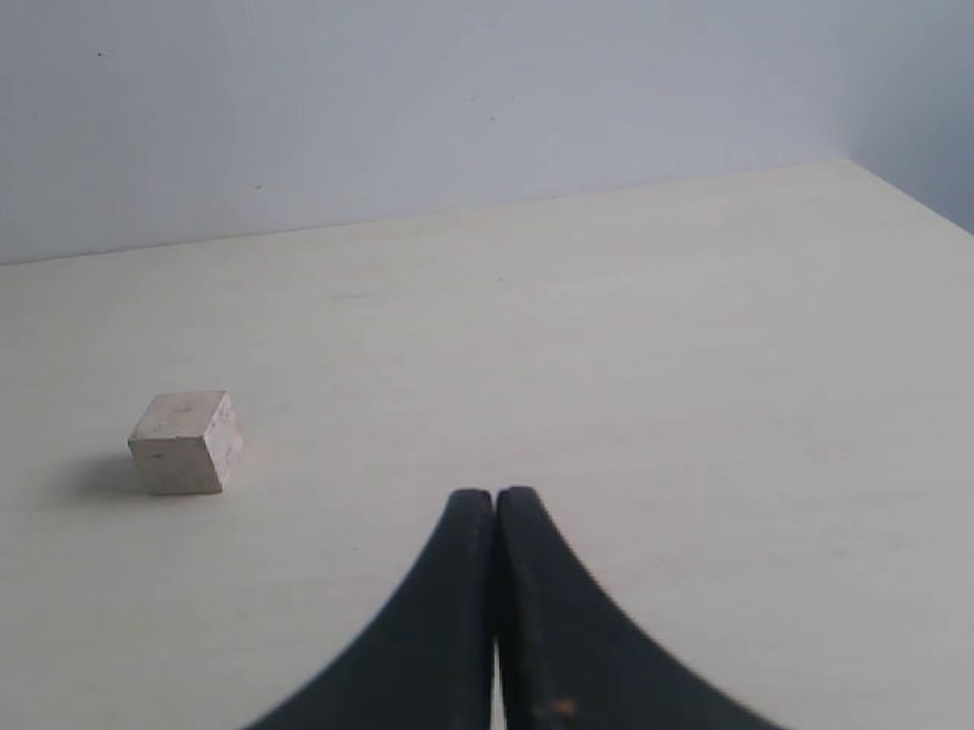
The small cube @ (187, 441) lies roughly 29.6 cm from the fingertips.
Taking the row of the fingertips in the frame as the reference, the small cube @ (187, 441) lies above it.
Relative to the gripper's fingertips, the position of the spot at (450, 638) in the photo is lower.
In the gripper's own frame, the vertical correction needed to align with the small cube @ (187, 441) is 10.7 cm down.
